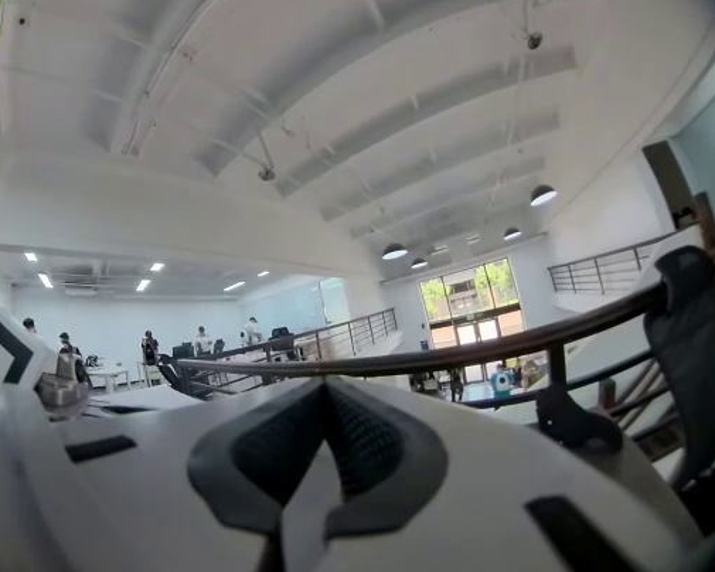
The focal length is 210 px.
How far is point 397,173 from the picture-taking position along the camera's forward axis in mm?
4079

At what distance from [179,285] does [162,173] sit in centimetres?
391.4

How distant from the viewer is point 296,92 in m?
1.760

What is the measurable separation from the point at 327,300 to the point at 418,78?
4.778 metres

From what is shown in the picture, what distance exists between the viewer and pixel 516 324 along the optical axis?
5.476 metres

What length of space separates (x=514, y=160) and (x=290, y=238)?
16.451 ft

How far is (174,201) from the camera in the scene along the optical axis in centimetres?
195.5

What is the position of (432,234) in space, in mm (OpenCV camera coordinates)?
(2290, -1529, 6275)

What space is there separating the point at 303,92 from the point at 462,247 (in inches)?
220.40

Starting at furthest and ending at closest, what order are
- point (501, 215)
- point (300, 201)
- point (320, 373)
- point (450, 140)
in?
1. point (501, 215)
2. point (300, 201)
3. point (450, 140)
4. point (320, 373)

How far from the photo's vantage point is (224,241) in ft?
8.418

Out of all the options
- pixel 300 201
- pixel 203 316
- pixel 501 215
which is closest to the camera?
pixel 300 201

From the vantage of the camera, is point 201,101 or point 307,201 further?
point 307,201

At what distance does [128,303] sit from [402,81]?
7.183 m

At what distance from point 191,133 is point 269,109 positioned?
3.408 feet

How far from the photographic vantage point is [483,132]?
3.107 metres

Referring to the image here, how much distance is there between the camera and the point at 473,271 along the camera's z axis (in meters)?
5.875

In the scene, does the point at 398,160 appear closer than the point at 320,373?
No

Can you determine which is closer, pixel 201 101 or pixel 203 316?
pixel 201 101

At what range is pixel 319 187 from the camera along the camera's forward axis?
3.941 meters

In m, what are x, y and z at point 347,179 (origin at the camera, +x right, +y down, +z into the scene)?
(-0.157, -2.084, 3.872)

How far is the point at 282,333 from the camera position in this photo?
383.7 centimetres

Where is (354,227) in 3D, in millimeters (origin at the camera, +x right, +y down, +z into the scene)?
(-59, -1615, 5750)
